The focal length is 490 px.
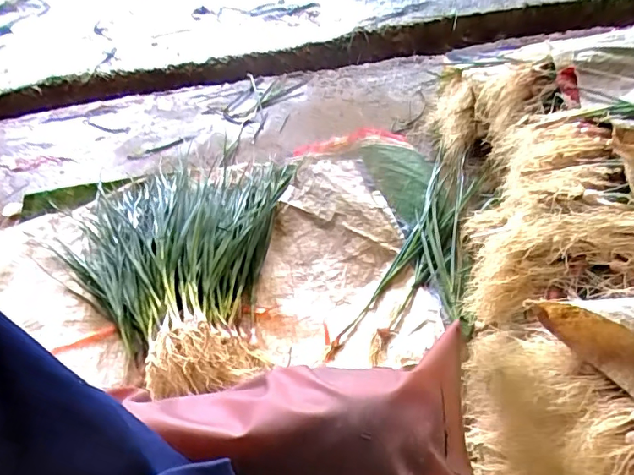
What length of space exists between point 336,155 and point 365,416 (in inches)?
33.52

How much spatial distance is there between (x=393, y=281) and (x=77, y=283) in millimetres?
590

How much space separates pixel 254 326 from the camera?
879mm

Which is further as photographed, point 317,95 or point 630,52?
point 317,95

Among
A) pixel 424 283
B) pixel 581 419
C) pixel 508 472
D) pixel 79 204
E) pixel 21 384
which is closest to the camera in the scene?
pixel 21 384

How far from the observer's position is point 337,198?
98.4 cm

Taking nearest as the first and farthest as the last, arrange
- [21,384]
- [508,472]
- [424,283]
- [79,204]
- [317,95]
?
[21,384]
[508,472]
[424,283]
[79,204]
[317,95]

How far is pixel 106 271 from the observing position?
3.044ft

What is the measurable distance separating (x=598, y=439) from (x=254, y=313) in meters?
0.593

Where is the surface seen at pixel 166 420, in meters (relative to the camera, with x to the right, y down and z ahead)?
(-0.107, 0.131, 0.351)

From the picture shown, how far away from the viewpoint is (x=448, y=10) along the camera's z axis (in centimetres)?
200.4

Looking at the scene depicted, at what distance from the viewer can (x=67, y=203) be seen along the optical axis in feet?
3.477

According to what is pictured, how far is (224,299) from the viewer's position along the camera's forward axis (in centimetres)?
88.3

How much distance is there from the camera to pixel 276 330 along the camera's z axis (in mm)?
878

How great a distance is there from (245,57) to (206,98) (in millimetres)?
224

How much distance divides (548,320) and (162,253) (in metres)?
0.609

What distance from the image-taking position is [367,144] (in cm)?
111.0

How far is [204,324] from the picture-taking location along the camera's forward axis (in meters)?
0.759

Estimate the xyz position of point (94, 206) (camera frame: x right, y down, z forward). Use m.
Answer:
(-0.470, -0.065, 1.035)

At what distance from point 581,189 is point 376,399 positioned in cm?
45.1

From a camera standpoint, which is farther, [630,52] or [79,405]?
[630,52]

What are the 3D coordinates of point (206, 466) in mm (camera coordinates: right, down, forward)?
(-68, 140, 301)

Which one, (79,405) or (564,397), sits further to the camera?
(564,397)
